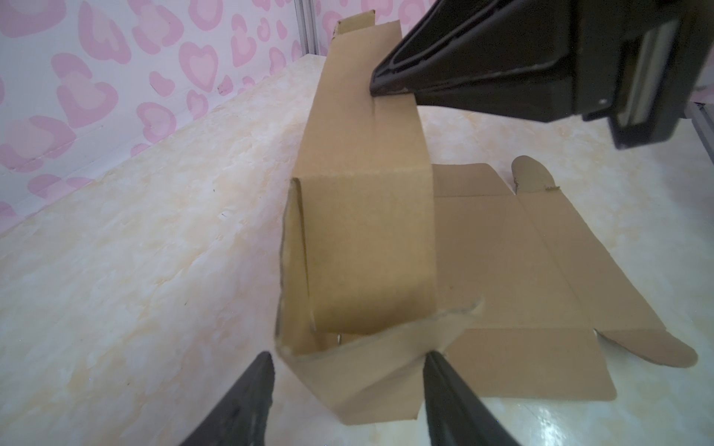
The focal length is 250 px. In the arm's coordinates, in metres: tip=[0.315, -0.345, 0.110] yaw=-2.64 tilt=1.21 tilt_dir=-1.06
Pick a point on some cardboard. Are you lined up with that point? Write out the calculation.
Cardboard: at (519, 254)
Spot straight below the gripper: (355, 409)
Gap right in the picture ≈ 0.155 m
Gap up in the picture ≈ 0.109 m
Picture right, in the arm's axes = (cos(yaw), sin(yaw)) = (cos(-2.64), sin(-2.64)) = (-0.877, -0.481)
Picture up, in the arm's axes = (-sin(yaw), cos(yaw)) = (0.481, -0.877)
Move = gap right × picture right + gap up × picture up = 0.155 × (-0.877, -0.481) + 0.109 × (0.481, -0.877) = (-0.084, -0.170) m
Target = tip + move = (0.315, -0.345) + (-0.084, -0.170) = (0.231, -0.515) m
Length of the move = √((-0.084)² + (-0.170)²) = 0.190 m
Lined up (within 0.02 m)? 0.190 ≥ 0.02, so no
